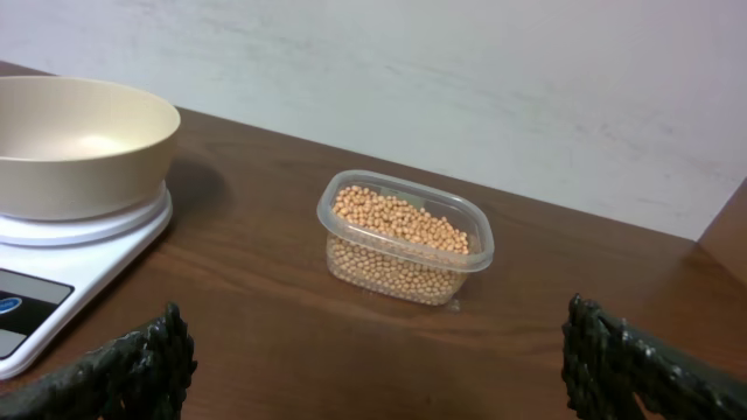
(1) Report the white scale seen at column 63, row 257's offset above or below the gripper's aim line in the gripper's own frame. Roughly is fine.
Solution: down 3 in
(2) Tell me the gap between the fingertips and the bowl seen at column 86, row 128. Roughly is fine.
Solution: roughly 16 in
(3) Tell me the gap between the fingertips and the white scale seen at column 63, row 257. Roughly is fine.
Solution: roughly 11 in
